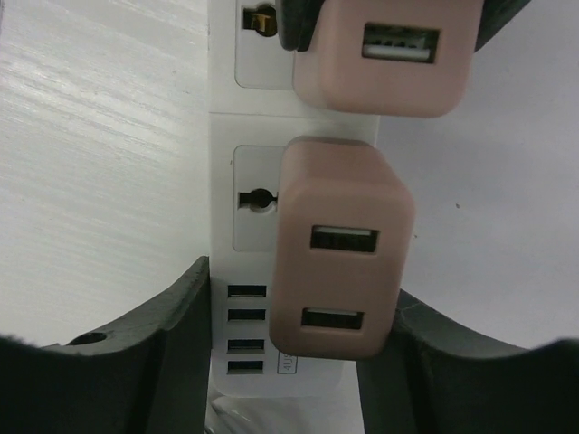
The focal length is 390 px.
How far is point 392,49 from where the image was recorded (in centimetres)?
6.3

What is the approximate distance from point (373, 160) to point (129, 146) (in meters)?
0.09

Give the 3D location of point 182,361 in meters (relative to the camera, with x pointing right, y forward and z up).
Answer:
(-0.020, 0.073, -0.027)

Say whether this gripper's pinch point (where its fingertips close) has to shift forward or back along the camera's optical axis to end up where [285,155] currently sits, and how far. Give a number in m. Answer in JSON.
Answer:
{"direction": "back", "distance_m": 0.050}

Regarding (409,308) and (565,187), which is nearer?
(409,308)

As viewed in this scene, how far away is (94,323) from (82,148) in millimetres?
74

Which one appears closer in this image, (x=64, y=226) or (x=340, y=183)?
(x=340, y=183)

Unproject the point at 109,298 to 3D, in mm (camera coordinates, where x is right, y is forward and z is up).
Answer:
(-74, 159, -33)

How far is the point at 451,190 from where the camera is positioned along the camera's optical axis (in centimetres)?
15.4

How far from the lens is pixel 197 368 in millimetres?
85

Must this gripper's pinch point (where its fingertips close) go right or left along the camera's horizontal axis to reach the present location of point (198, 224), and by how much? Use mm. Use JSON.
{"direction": "left", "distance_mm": 33}

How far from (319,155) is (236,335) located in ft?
0.22

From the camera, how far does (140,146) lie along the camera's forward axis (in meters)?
0.14

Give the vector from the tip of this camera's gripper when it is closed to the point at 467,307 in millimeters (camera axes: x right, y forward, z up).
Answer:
(82, 27, -24)

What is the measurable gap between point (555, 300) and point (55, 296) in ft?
0.72

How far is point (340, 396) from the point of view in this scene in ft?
0.62

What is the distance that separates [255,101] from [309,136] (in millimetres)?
17

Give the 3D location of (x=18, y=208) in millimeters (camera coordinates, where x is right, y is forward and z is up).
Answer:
(-100, 142, 3)

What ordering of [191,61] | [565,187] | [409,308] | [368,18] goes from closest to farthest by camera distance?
[368,18] → [409,308] → [191,61] → [565,187]

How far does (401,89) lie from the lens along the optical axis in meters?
0.06

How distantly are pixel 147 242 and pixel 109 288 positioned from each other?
27mm

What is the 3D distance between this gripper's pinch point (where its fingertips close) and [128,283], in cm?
6.4

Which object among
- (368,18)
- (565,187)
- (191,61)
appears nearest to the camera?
(368,18)

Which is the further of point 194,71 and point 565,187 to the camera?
point 565,187

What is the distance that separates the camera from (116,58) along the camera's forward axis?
5.01 inches

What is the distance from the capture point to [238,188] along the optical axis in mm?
111

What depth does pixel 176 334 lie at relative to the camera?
0.08m
